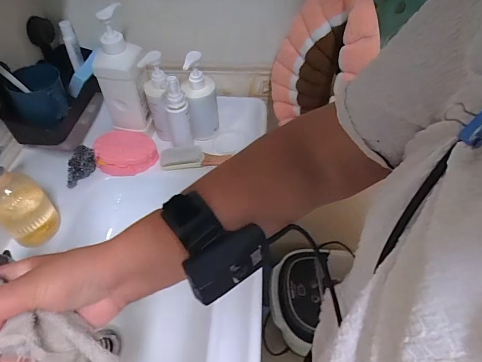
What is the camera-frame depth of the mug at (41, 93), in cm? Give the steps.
Opposite edges: (28, 66), (49, 125)
Real size across the view ≈ 11.0 cm
Size in the image = √((49 - 28)² + (125 - 66)²) = 63 px
Focal length ≈ 340 px
Depth = focal length · real size / size in the image = 340 · 11.0 / 63 = 59.4 cm
